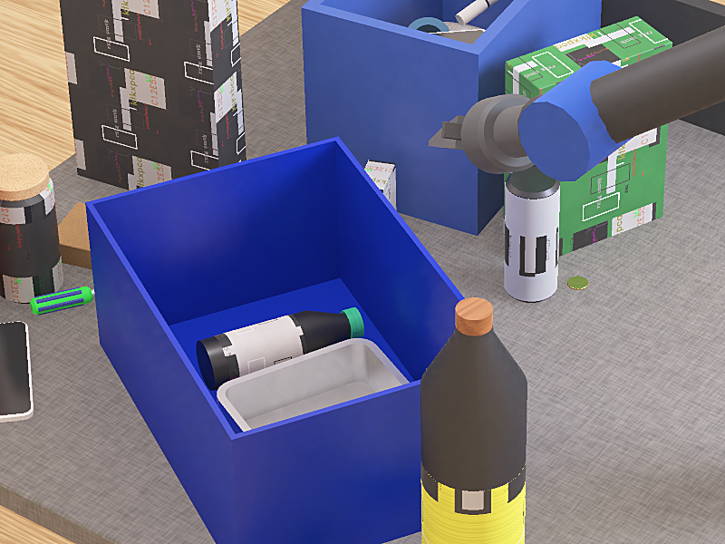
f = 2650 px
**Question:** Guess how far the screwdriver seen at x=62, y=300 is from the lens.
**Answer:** 2.63 meters

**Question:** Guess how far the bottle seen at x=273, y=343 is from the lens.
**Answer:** 2.52 meters

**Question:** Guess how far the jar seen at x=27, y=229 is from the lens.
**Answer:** 2.59 meters

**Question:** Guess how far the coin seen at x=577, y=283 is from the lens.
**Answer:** 2.66 meters

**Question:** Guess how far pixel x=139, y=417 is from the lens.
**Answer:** 2.51 meters

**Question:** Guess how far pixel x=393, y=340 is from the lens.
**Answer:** 2.56 meters

